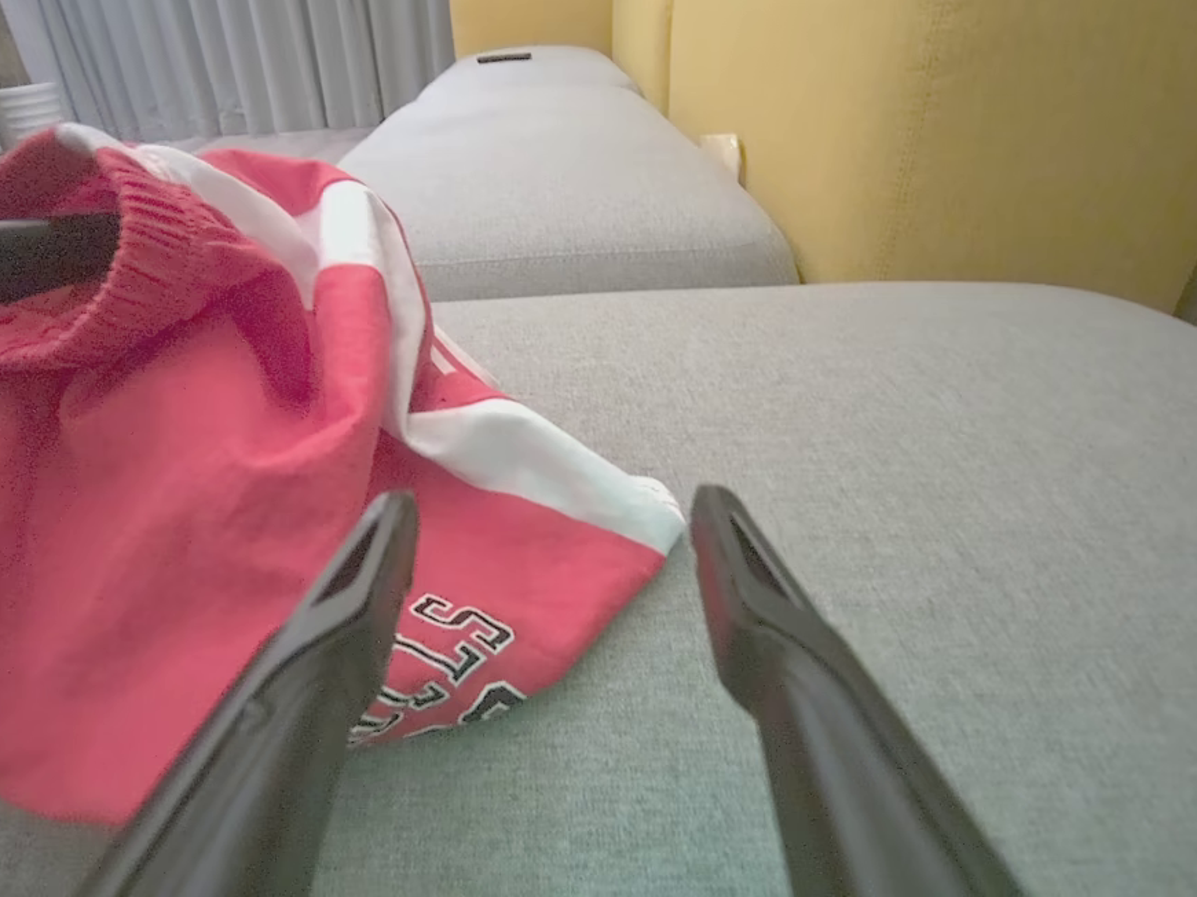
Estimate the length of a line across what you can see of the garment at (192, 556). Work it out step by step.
Actual size: about 16.4 cm
Opposite edges: (24, 805), (403, 246)
Size in pixels = sqrt((403 - 24)^2 + (805 - 246)^2) = 675 px
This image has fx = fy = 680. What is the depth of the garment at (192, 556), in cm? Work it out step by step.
Distance = focal length * actual size / size in pixels = 680 * 16.4 / 675 = 16.5 cm
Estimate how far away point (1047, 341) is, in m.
0.348
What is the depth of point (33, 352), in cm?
14.3
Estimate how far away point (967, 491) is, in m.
0.243
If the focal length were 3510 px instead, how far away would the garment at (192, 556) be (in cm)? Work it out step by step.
Distance = focal length * actual size / size in pixels = 3510 * 16.4 / 675 = 85.3 cm
